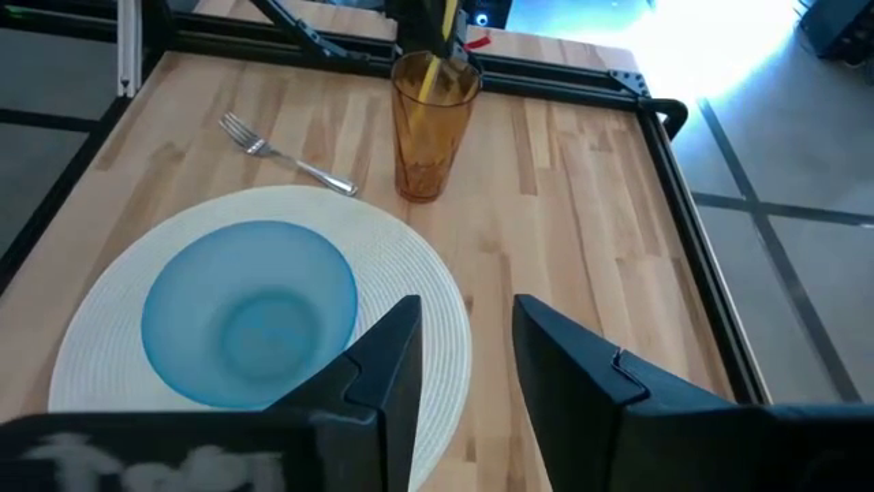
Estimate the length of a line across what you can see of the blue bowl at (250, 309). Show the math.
Real size ≈ 16.9 cm
Opposite edges: (159, 375), (335, 249)
Size in pixels = sqrt((335 - 159)^2 + (375 - 249)^2) = 216 px
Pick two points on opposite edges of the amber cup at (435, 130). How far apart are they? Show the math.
Real size ≈ 7.2 cm
Opposite edges: (394, 116), (461, 139)
Size in pixels = sqrt((461 - 394)^2 + (139 - 116)^2) = 71 px
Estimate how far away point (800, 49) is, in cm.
266.2
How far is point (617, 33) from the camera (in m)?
2.50
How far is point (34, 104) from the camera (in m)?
1.65
